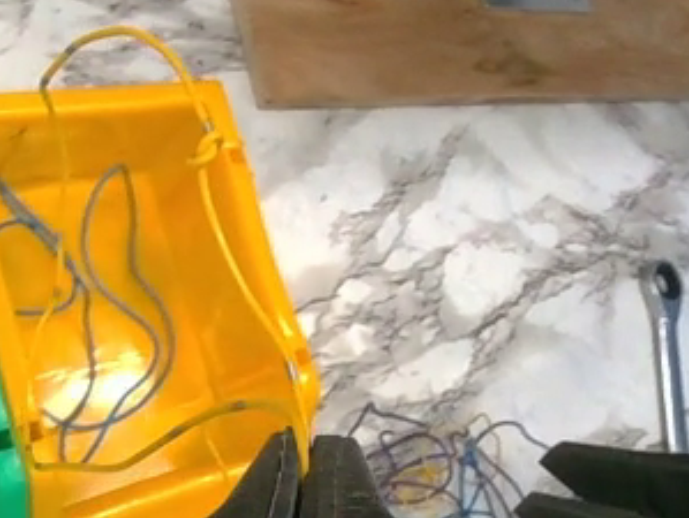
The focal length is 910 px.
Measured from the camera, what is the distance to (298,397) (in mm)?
367

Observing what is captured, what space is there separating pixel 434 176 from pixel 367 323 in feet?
0.35

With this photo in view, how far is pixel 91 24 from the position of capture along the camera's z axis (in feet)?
1.50

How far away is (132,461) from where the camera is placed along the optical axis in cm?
39.5

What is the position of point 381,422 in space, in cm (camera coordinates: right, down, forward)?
(1.9, 8.7, 47.4)

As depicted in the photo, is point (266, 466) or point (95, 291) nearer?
point (266, 466)

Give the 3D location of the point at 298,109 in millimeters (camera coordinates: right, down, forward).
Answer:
(-25, -81, 505)

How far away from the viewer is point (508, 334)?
1.760ft

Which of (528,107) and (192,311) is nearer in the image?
(192,311)

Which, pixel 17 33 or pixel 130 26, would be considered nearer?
pixel 17 33

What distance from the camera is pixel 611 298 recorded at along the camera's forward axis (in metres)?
0.59

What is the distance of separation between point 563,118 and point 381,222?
0.592 feet

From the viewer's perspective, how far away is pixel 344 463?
12.5 centimetres

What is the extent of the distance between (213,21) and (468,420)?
0.845 ft

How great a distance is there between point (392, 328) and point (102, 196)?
16.9cm

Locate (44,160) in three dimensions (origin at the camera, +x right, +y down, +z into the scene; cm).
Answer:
(-12.5, -4.1, 38.2)

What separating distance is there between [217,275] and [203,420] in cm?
7.2

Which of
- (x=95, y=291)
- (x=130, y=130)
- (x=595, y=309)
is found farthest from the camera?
(x=595, y=309)

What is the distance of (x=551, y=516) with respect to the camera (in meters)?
0.36

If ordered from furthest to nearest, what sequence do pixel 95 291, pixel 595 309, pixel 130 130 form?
1. pixel 595 309
2. pixel 95 291
3. pixel 130 130

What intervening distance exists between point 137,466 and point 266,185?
163 millimetres

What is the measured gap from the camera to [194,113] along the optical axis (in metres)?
0.38

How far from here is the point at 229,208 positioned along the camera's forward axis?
38.2 centimetres
